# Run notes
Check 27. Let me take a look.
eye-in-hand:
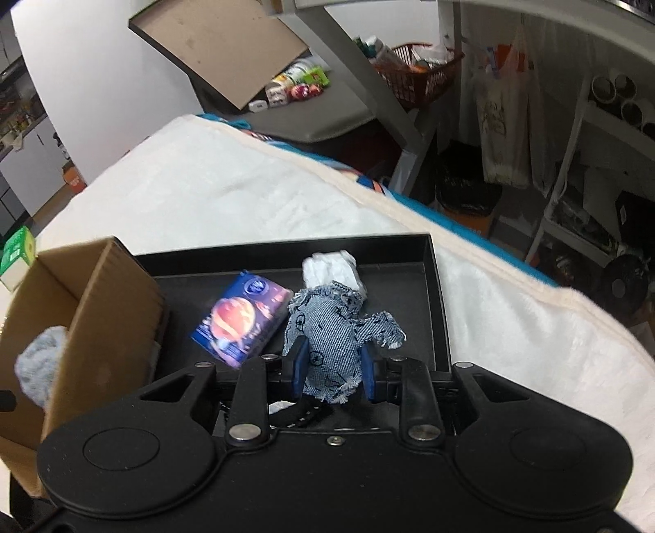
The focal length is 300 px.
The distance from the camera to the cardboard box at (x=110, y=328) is 6.6 inches.
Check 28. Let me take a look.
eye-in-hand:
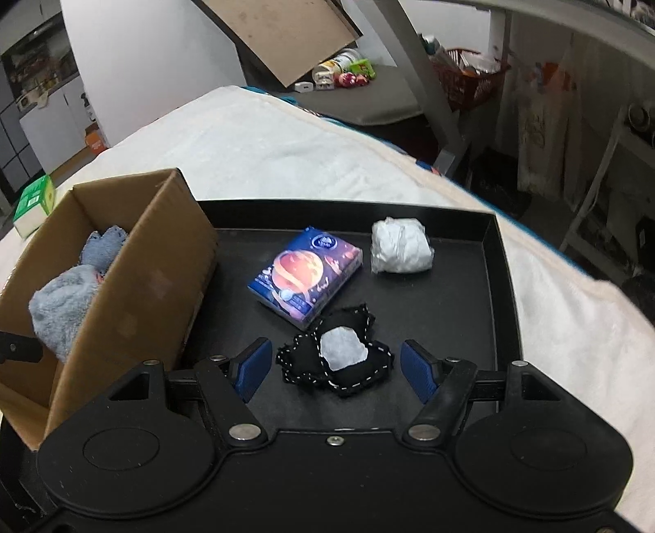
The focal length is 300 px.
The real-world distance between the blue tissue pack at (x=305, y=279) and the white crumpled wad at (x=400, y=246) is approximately 2.7 inches.
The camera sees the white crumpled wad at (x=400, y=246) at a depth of 8.2 inches.
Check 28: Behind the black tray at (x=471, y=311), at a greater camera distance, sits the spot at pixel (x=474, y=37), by 12.1 inches.
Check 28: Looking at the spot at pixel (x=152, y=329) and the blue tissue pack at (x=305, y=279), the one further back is the blue tissue pack at (x=305, y=279).
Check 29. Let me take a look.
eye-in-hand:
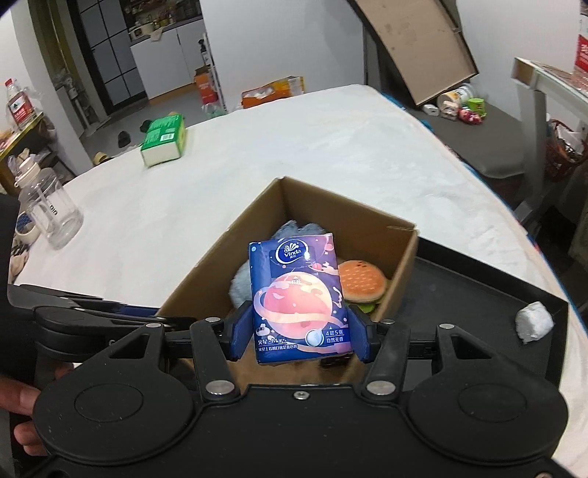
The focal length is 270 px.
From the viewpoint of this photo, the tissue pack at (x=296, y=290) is 4.9 inches away.
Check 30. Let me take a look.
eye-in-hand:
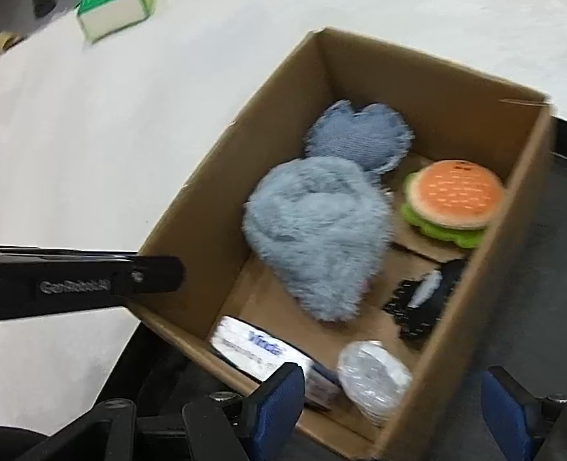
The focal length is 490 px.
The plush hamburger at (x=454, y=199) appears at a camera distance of 10.3 inches.
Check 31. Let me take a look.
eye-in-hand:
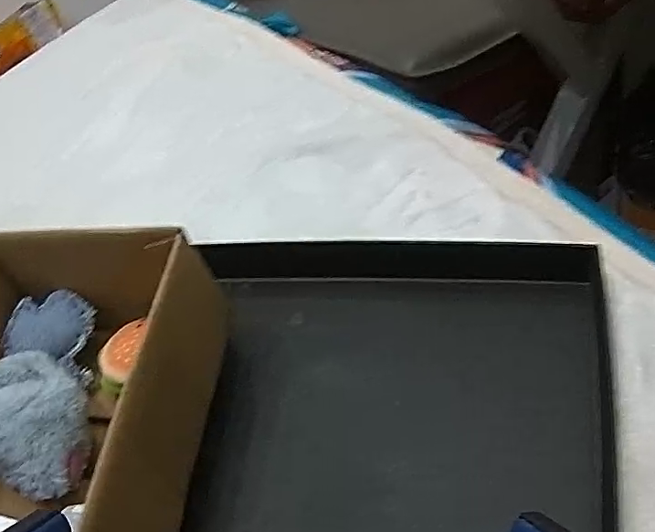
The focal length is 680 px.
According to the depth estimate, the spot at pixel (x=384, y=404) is 14.7 inches from the camera.
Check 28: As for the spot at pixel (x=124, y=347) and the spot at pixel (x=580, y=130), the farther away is the spot at pixel (x=580, y=130).
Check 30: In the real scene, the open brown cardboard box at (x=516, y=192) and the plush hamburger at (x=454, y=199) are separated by 2.5 inches, point to point.
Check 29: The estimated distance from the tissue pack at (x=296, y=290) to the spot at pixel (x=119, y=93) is 135.3 inches.
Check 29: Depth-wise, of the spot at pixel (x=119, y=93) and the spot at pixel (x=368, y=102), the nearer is the spot at pixel (x=368, y=102).
